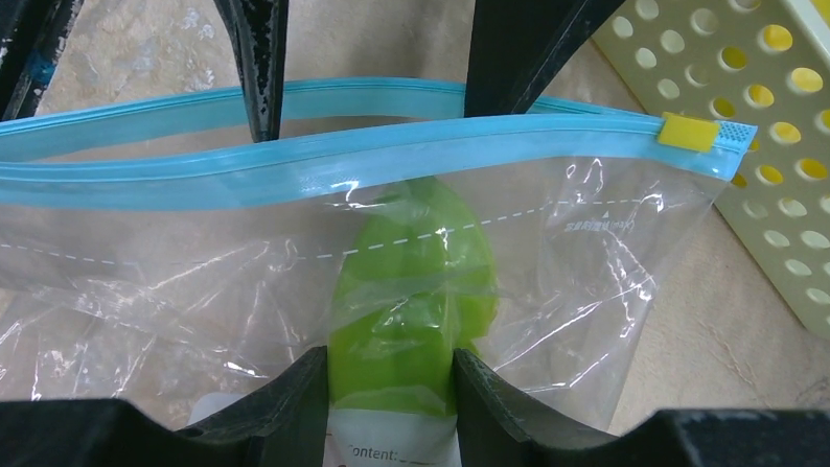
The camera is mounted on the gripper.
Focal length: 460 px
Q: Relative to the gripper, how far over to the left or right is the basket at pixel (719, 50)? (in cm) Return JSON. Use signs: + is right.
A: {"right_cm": 10.6}
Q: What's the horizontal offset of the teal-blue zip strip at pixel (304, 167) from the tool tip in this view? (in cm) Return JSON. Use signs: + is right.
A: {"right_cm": -1.7}
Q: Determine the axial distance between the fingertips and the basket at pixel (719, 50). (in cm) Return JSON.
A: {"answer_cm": 6.2}
